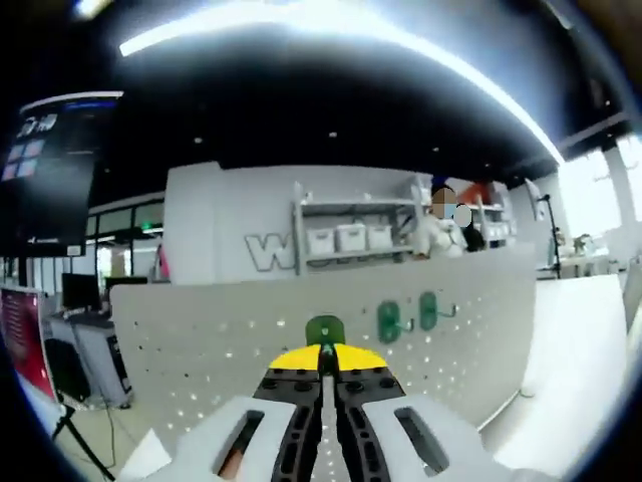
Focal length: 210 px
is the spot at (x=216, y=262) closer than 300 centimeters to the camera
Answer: yes
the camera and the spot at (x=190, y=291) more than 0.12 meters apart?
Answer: yes
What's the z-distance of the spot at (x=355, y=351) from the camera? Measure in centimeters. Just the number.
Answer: 9.0
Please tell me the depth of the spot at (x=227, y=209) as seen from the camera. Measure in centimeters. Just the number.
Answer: 247.0
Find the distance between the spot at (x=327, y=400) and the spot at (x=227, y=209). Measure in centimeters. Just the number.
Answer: 267.6
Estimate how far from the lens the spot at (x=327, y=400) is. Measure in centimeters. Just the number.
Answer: 17.1
